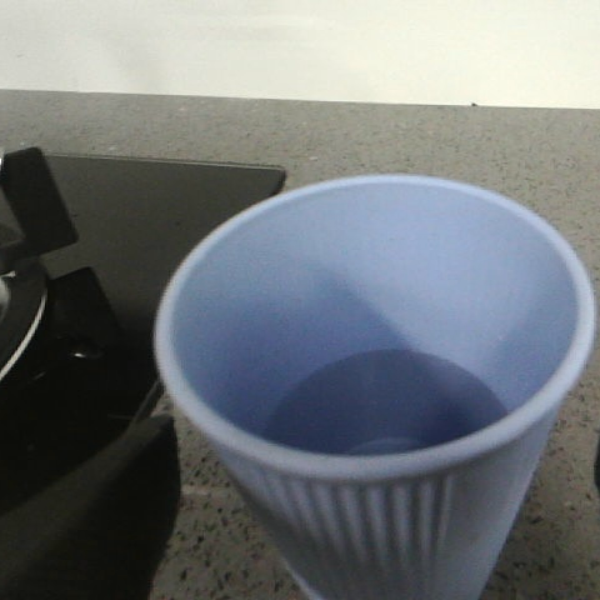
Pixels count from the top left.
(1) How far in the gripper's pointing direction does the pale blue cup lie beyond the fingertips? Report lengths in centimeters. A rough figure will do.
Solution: 6 cm
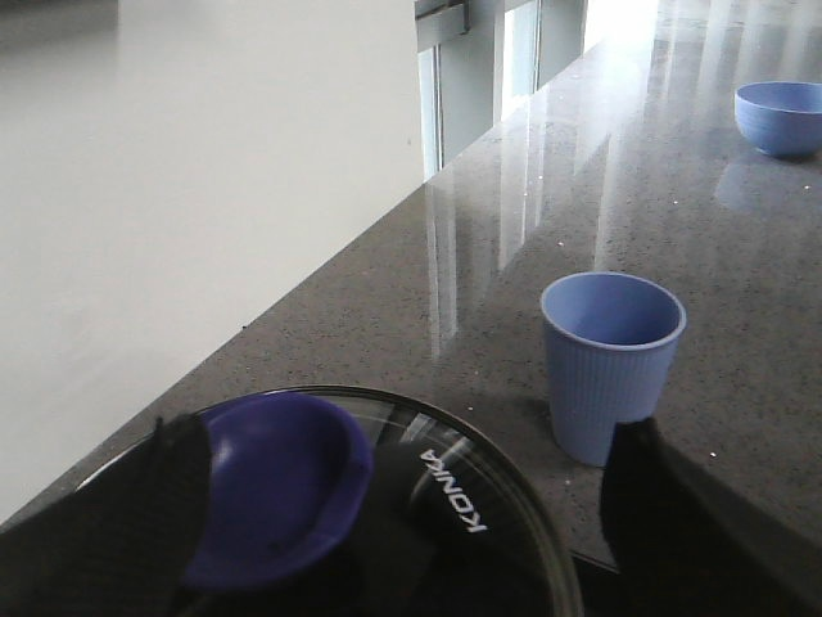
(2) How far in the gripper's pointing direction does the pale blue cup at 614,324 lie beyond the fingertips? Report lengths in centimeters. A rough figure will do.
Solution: 28 cm
